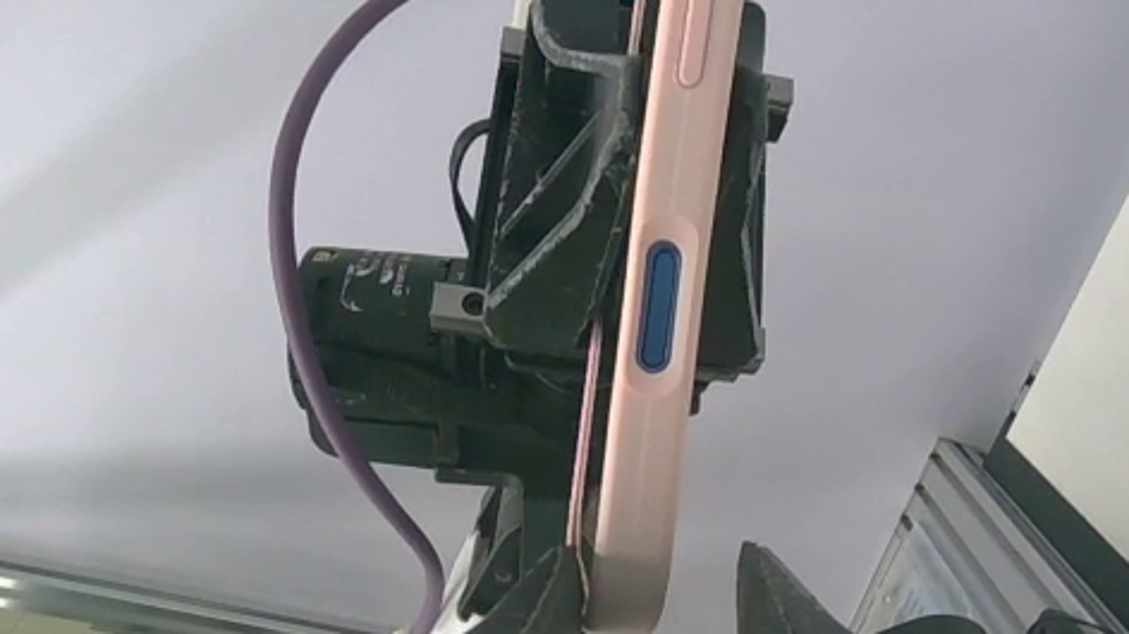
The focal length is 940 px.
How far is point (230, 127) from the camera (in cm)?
58.7
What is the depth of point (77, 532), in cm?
71.5
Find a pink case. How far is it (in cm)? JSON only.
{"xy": [678, 228], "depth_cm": 13.5}
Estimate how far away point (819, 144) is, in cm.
63.8
